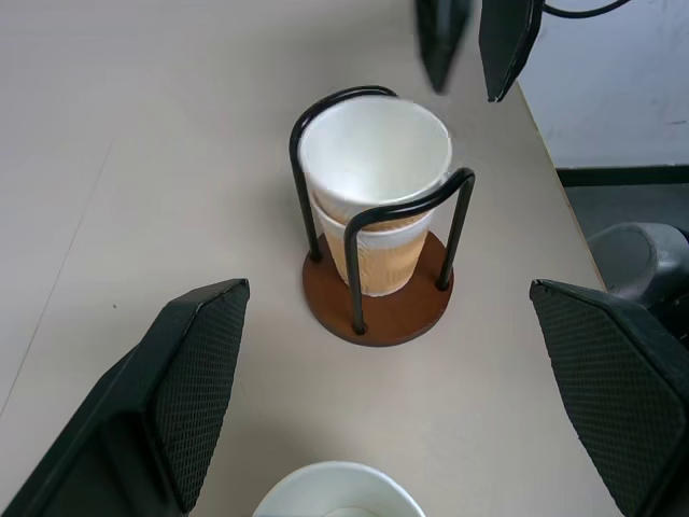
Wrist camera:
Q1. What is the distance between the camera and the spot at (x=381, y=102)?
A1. About 22.2cm.

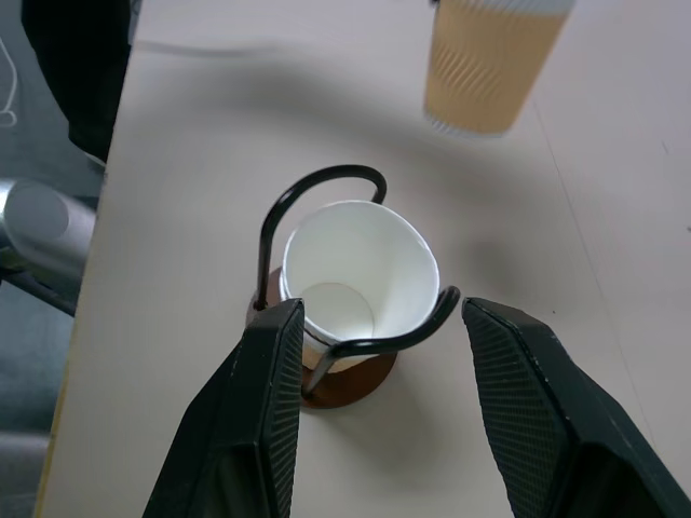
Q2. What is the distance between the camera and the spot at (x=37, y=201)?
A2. About 40.1cm.

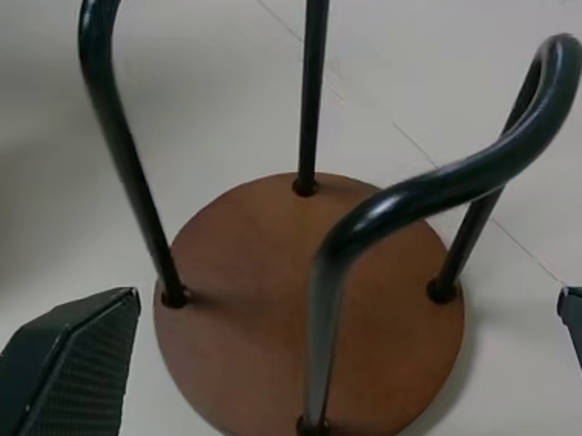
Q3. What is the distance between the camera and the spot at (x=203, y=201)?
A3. About 23.8cm.

